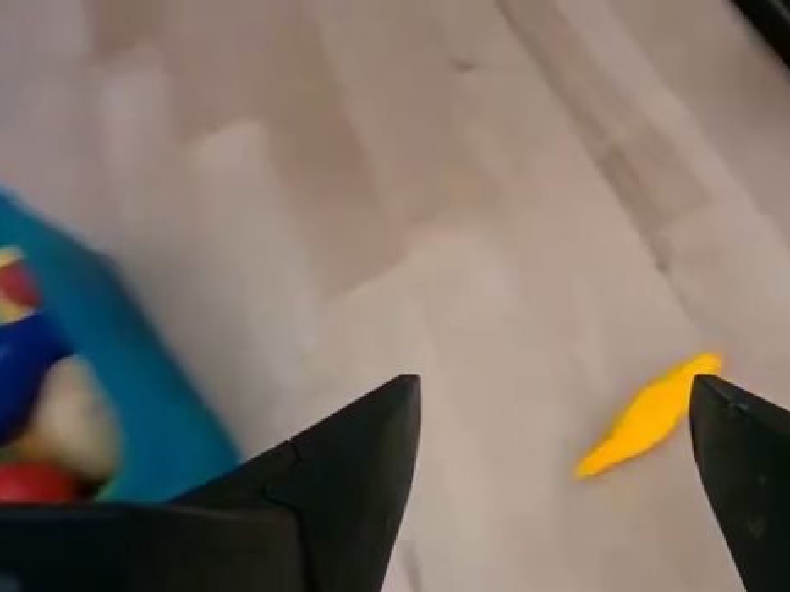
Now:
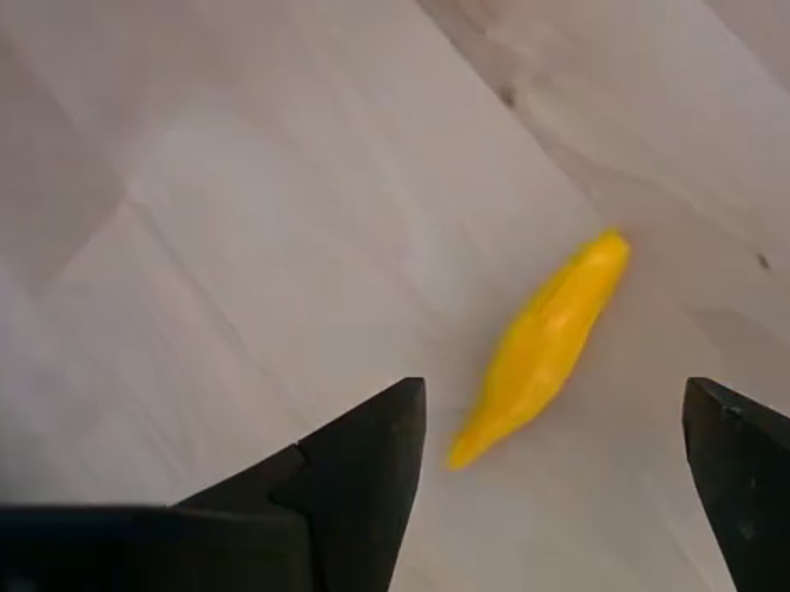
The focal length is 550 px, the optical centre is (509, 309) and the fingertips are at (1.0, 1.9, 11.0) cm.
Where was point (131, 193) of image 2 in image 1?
[408, 260]
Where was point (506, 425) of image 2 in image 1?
[619, 455]
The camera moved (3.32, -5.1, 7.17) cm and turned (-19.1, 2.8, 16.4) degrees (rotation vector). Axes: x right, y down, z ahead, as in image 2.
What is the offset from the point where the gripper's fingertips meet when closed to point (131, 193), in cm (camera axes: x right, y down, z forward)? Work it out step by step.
Same point in image 1: (408, 260)
Lens distortion: small
With the camera's turn undone = (408, 260) rotated by (19.1, -2.8, -16.4) degrees = (332, 102)
Parallax in x = 332 - 131 = 201 px
Pixels from centre = 332 - 509 = -177 px
Depth = (focal length · move right - pixels from centre · move ahead) / parallax = (550 · 3.32 - (-177) · 7.17) / 201 = (1826 - (-1269.09)) / 201 = 3095.09 / 201 = 15.4 cm
Right of the camera = (x - centre x) · depth / focal length = (131 - 509) · 15.4 / 550 = -10.6 cm
Down from the camera = (y - centre y) · depth / focal length = (193 - 309) · 15.4 / 550 = -3.2 cm
From the fingertips = (right, down, depth) - fingertips = (-10.6, -3.2, 15.4) - (1.0, 1.9, 11.0) = (-11.6, -5.1, 4.4) cm
Between the fingers? no
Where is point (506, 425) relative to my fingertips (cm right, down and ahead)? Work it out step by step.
Same point in image 1: (619, 455)
Lens distortion: small
With the camera's turn undone = (619, 455) rotated by (19.1, -2.8, -16.4) degrees = (599, 238)
Parallax in y = 238 - 425 = -187 px
Pixels from centre = 238 - 309 = -71 px
Depth = (focal length · move down - pixels from centre · move ahead) / parallax = (550 · (-5.1) - (-71) · 7.17) / (-187) = (-2805 - (-509.07)) / (-187) = -2295.93 / (-187) = 12.3 cm
Right of the camera = (x - centre x) · depth / focal length = (506 - 509) · 12.3 / 550 = -0.1 cm
Down from the camera = (y - centre y) · depth / focal length = (425 - 309) · 12.3 / 550 = 2.6 cm
From the fingertips = (right, down, depth) - fingertips = (-0.1, 2.6, 12.3) - (1.0, 1.9, 11.0) = (-1.1, 0.7, 1.3) cm
Between the fingers? maybe
